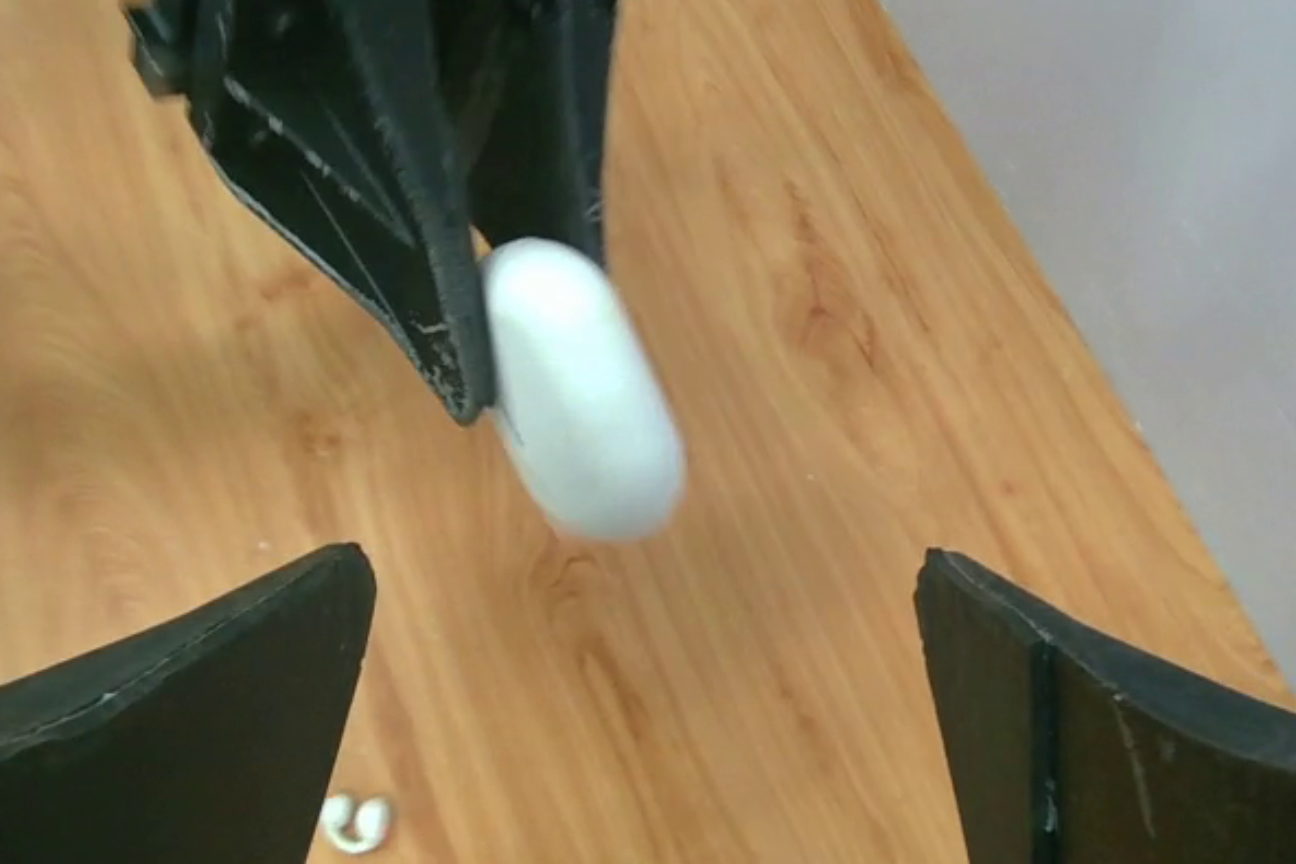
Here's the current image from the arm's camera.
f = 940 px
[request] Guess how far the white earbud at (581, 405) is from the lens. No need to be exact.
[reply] around 18 cm
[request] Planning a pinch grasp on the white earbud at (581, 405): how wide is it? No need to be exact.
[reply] around 4 cm
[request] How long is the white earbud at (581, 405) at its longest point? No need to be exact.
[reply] around 7 cm
